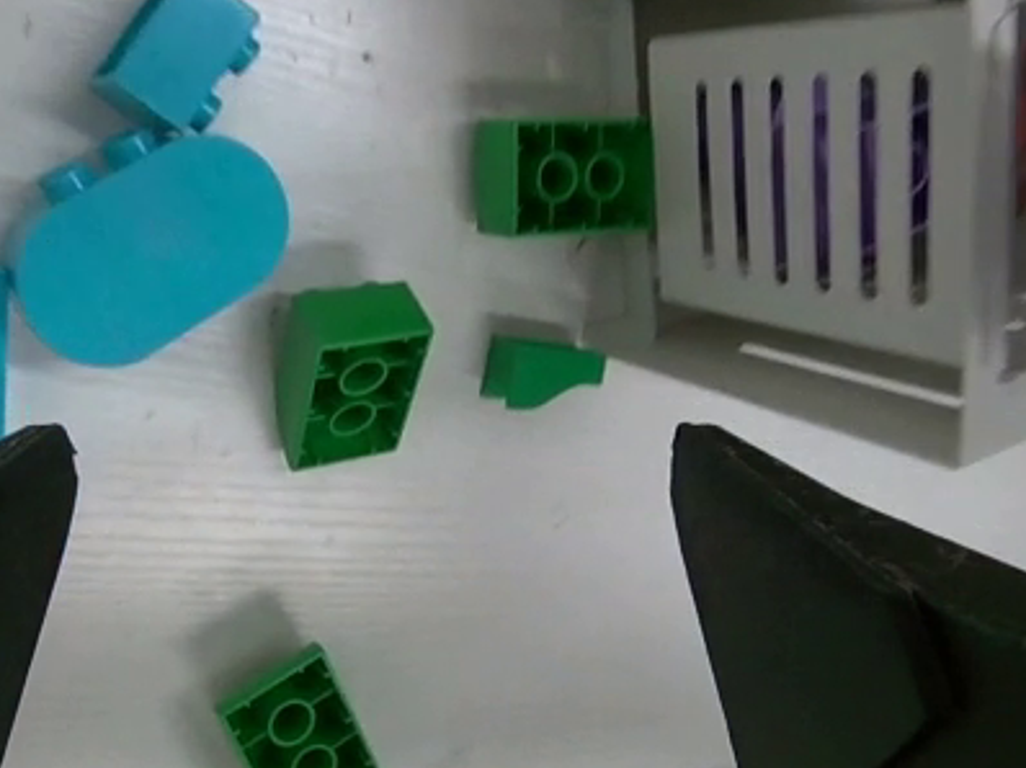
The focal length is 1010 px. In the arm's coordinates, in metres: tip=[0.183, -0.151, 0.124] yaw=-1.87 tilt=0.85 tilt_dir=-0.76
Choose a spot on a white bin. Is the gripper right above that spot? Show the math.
White bin: at (805, 362)
Where the gripper would land: (169, 337)
Error right in the picture: about 0.156 m
Error up in the picture: about -0.010 m
Picture right, in the arm's axes = (cos(yaw), sin(yaw)) = (cos(-1.87), sin(-1.87)) = (-0.295, -0.956)
Picture up, in the arm's axes = (-sin(yaw), cos(yaw)) = (0.956, -0.295)
Move = error right * picture right + error up * picture up = 0.156 * (-0.295, -0.956) + (-0.010) * (0.956, -0.295) = (-0.056, -0.146) m
Goal = tip + move = (0.183, -0.151) + (-0.056, -0.146) = (0.127, -0.297) m
Length of the move = sqrt((-0.056)^2 + (-0.146)^2) = 0.156 m
Lined up (within 0.02 m)? 0.156 >= 0.02, so no
